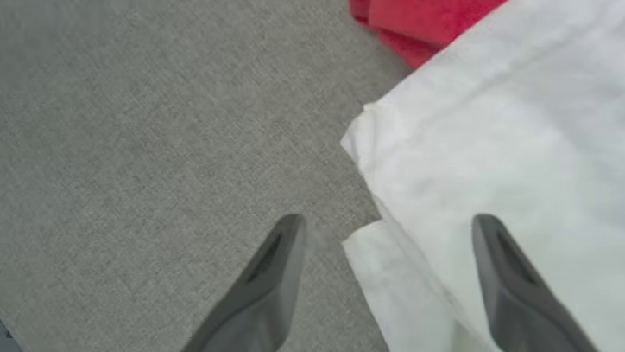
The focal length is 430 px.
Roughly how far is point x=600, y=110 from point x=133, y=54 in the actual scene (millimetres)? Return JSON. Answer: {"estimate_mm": 175}
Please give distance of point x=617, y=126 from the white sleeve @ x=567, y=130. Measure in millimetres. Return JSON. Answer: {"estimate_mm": 13}
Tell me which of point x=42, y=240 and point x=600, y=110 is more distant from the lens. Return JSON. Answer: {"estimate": "point x=42, y=240"}
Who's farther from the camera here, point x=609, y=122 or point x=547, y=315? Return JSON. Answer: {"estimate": "point x=609, y=122"}
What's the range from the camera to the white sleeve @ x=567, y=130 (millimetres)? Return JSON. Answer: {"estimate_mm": 112}
